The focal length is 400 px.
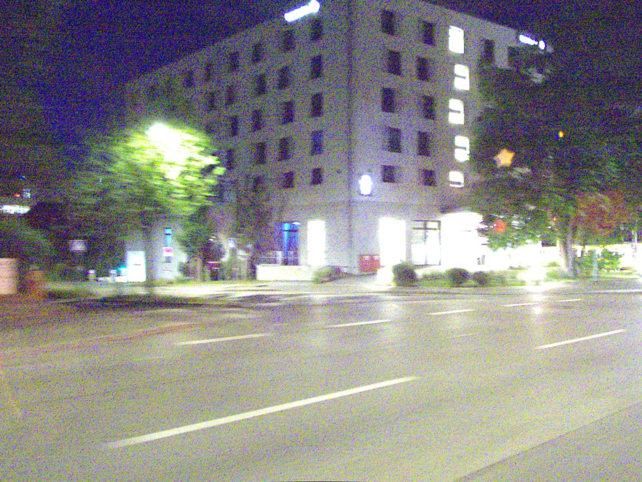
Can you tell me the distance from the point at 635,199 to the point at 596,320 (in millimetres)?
10980

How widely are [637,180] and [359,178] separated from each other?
1609 cm

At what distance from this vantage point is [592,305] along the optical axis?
1089cm

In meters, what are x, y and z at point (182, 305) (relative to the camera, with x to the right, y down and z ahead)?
(-4.13, 1.86, 11.82)

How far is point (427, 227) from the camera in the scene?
1241 inches

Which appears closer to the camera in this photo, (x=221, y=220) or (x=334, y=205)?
(x=221, y=220)

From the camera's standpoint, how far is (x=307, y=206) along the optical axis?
1218 inches

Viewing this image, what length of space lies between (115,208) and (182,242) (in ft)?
54.3

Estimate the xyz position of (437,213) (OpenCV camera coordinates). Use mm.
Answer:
(9351, -2119, 31643)

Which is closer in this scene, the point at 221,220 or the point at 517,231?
the point at 221,220

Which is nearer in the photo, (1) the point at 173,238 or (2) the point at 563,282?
(2) the point at 563,282

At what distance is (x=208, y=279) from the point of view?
30716 mm

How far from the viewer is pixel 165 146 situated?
17.5 m

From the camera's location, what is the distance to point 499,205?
1967 centimetres

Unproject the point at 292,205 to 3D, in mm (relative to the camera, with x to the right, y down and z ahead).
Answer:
(-2296, -2709, 31803)

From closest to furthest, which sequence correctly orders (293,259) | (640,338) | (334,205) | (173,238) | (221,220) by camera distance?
(640,338), (221,220), (334,205), (293,259), (173,238)

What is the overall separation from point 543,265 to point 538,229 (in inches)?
340

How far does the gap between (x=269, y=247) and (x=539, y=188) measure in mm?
21558

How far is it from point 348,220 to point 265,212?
630 centimetres

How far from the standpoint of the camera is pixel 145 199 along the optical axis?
16.7 metres

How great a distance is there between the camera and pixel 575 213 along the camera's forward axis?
723 inches

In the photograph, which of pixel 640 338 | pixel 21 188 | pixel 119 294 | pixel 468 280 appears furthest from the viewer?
pixel 468 280

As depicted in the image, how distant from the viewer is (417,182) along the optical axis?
30835mm
